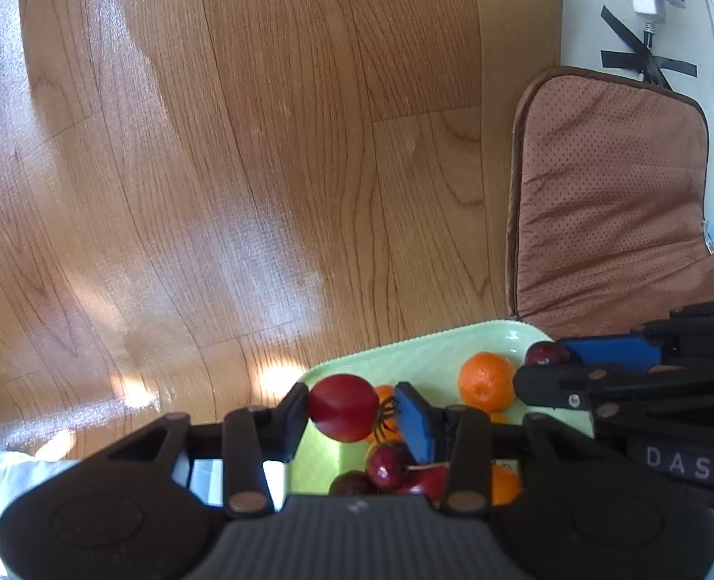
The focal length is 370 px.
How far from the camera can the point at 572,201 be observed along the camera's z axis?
0.935 feet

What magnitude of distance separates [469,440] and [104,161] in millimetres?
272

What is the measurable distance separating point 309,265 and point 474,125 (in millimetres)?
170

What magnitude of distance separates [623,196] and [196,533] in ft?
1.337

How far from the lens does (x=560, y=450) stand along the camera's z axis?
77 mm

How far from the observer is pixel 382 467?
0.169 meters

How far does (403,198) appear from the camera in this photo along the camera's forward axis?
27.6 centimetres

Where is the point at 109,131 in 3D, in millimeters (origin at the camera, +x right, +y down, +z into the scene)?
(-170, -112, 196)

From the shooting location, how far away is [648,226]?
12.80 inches

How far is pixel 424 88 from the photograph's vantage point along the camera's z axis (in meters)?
0.227

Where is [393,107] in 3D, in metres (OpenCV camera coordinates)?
(0.025, -0.125, 0.231)

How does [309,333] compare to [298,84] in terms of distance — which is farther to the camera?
[309,333]

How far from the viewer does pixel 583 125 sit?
0.843 ft

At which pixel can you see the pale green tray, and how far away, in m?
[428, 347], 0.247 m

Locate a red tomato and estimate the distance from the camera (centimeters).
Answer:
[343, 407], 13.5 centimeters

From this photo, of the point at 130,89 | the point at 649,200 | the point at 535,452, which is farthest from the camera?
the point at 649,200

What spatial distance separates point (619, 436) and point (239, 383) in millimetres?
291

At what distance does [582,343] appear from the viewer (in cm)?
14.5

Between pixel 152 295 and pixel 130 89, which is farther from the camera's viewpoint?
pixel 152 295
